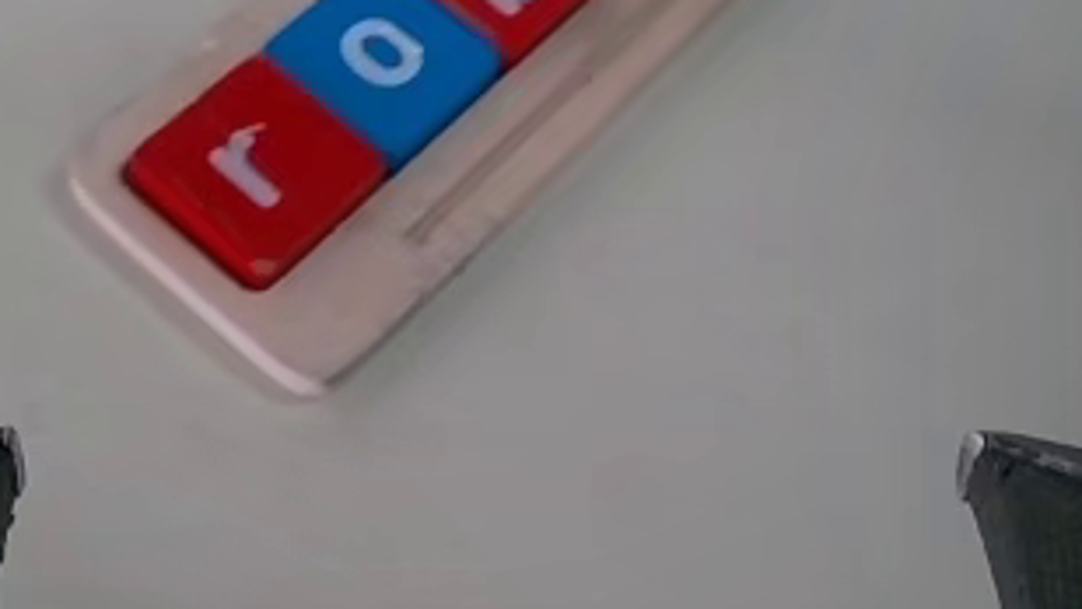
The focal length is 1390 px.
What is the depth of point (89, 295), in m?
0.220
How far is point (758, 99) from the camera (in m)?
0.253
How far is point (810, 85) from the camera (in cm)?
25.5
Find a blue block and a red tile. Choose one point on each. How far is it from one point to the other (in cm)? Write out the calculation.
Blue block: at (379, 50), depth ≈ 23.7 cm
Red tile: at (253, 173), depth ≈ 22.3 cm
Difference in the image plane ≈ 3.1 cm
Depth difference = 23.7 - 22.3 = 1.4 cm
Straight-line distance = sqrt(difference in the image plane^2 + depth difference^2) = sqrt(3.1^2 + 1.4^2) = 3.4 cm
